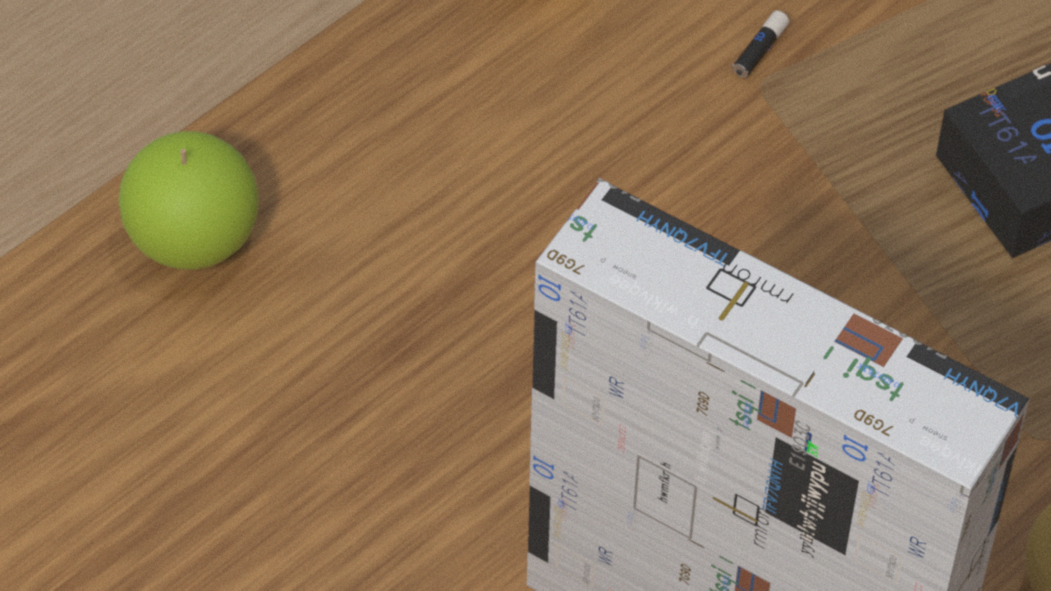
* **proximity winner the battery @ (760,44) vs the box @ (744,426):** the box
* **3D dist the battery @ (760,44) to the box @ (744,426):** 0.45 metres
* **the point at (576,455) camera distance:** 1.55 metres
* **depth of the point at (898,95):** 1.85 metres
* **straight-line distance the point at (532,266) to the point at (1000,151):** 0.25 metres
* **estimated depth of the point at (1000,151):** 1.78 metres
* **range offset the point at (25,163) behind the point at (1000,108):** 0.83 metres
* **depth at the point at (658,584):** 1.60 metres
